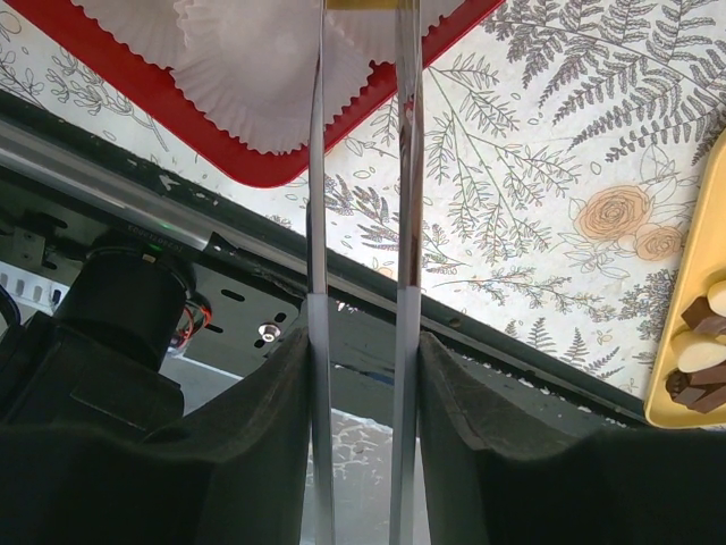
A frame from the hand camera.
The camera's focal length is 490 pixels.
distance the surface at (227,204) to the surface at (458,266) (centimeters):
14.5
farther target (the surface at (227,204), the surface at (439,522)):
surface at (227,204)
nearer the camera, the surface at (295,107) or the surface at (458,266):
surface at (295,107)
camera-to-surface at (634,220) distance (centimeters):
27.5
